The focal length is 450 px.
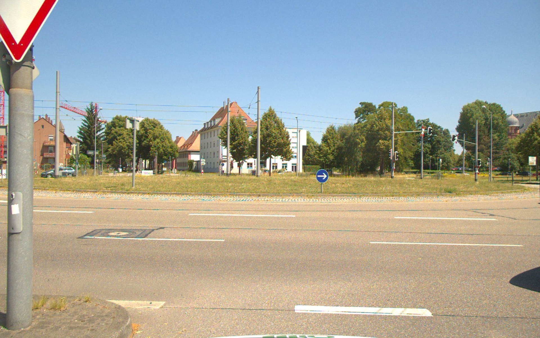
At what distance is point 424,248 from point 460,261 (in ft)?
3.97

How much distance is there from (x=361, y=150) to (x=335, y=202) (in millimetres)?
62154

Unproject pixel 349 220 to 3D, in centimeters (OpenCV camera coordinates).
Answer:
(202, 138, 1219)

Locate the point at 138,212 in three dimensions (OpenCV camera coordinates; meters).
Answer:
(-4.11, 1.33, 13.76)

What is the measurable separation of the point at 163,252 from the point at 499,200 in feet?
53.9

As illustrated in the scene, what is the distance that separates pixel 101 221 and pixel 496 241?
30.5ft

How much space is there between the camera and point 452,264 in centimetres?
711

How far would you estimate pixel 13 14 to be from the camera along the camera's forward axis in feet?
12.5

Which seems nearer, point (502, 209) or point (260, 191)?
point (502, 209)

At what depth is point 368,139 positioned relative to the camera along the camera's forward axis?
78.7 metres

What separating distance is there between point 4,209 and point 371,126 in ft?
228

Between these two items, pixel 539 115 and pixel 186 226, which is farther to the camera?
pixel 539 115

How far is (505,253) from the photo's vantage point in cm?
799

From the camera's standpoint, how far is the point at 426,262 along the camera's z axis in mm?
7246

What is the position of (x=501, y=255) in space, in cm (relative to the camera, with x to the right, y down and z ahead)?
(397, 148, 792)

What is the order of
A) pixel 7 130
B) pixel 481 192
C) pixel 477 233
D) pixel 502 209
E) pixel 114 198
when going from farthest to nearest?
pixel 7 130 > pixel 481 192 > pixel 114 198 > pixel 502 209 > pixel 477 233

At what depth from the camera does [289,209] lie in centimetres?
1489

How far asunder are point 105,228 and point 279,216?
4792mm

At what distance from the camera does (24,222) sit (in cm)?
1145

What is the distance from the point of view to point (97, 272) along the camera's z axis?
644 centimetres

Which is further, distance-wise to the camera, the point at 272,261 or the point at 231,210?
the point at 231,210

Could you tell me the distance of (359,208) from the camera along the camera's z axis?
15.2 m

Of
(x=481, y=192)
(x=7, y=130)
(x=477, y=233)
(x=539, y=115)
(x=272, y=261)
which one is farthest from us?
(x=539, y=115)
